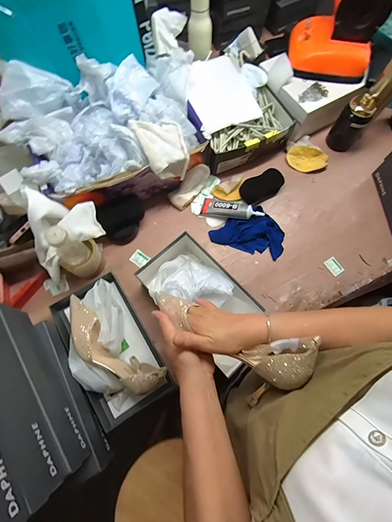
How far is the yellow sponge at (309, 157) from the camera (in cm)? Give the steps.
Endpoints: (285, 157), (328, 161)
Actual size ≈ 12.6 cm
Apparent size = √((328 - 285)² + (161 - 157)²) = 43 px
Focal length ≈ 270 px
Depth = focal length · actual size / apparent size = 270 · 12.6 / 43 = 79.1 cm
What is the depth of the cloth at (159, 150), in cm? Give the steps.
Endpoints: (128, 121), (182, 180)
Actual size ≈ 19.1 cm
Apparent size = √((182 - 128)² + (180 - 121)²) = 80 px
Depth = focal length · actual size / apparent size = 270 · 19.1 / 80 = 64.5 cm
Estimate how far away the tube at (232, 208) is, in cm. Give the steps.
Endpoints: (191, 205), (264, 213)
Actual size ≈ 20.0 cm
Apparent size = √((264 - 191)² + (213 - 205)²) = 73 px
Depth = focal length · actual size / apparent size = 270 · 20.0 / 73 = 74.0 cm
